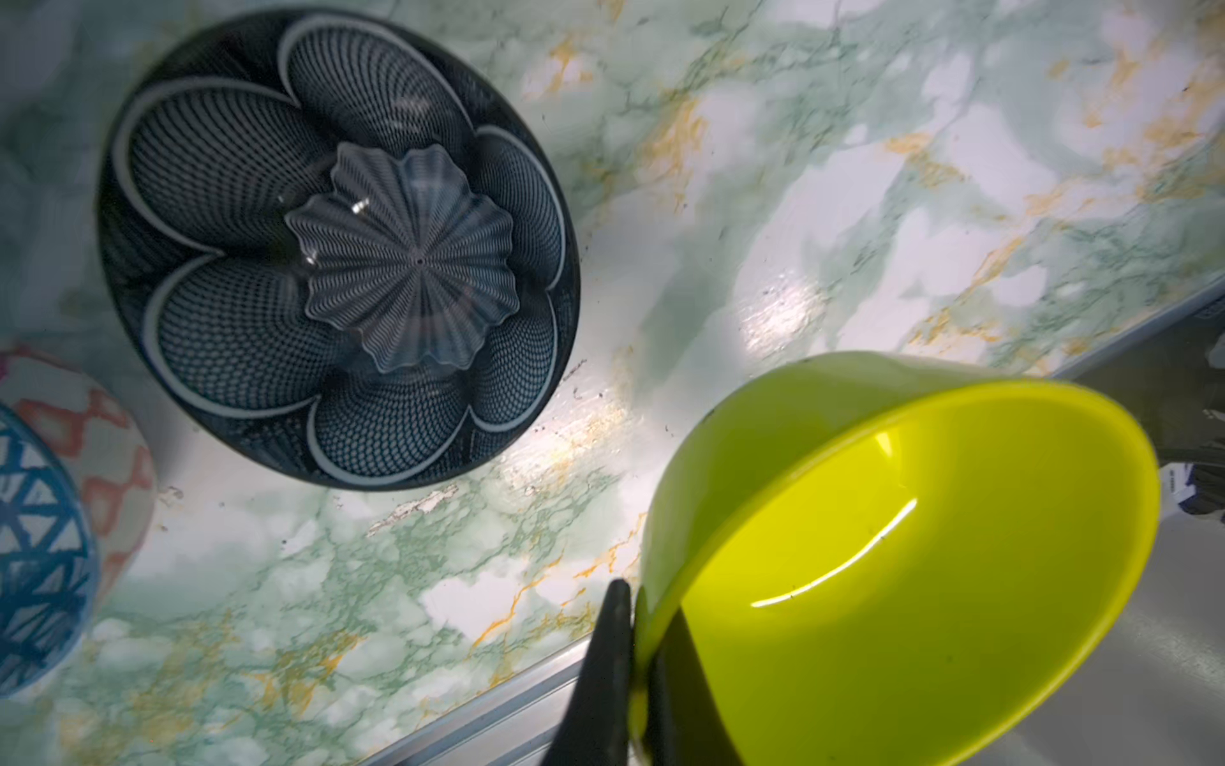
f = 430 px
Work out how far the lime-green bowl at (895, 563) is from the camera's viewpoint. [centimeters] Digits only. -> 13.1
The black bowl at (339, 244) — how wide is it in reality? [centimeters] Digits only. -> 11.4
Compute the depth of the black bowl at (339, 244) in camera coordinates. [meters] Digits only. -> 0.147
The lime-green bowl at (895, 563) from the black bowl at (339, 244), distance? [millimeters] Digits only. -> 205
